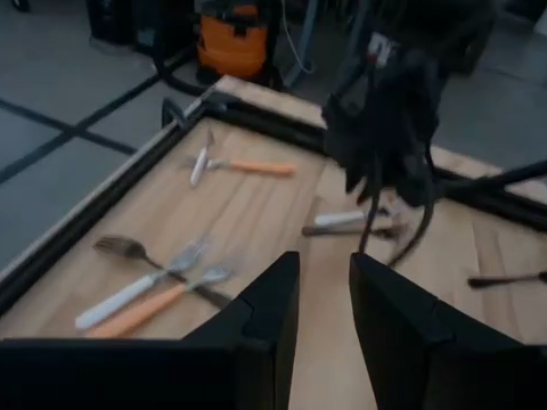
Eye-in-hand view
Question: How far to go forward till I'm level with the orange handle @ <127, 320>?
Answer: 22.4 centimeters

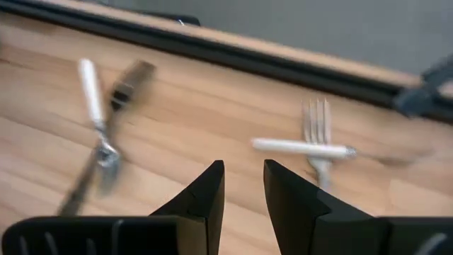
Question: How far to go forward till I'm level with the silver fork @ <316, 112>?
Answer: 12.9 centimeters

